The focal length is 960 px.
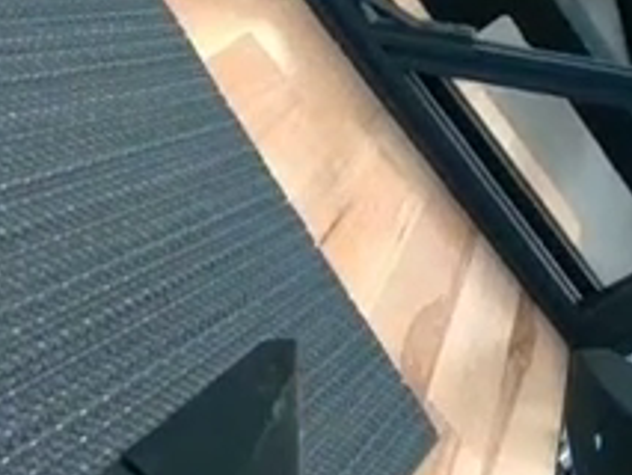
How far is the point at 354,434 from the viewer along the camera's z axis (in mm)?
377

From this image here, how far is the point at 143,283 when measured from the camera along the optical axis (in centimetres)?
32.7

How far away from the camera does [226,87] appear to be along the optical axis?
0.438 m

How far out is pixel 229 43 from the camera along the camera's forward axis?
458mm

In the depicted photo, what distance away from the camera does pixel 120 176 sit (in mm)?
347

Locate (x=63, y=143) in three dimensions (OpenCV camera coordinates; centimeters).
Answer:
(-8.6, -3.2, 33.2)

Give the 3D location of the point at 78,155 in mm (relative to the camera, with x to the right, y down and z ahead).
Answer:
(-81, -28, 334)

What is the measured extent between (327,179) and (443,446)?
5.41 inches

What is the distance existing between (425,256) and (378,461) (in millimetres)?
153

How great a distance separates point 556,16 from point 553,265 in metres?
0.342

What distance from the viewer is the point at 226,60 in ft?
1.477

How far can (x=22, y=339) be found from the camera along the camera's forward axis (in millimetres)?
277

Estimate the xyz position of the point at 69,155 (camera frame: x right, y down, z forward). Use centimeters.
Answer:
(-8.3, -2.8, 33.1)

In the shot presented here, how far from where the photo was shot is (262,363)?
0.329ft

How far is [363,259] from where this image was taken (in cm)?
45.4
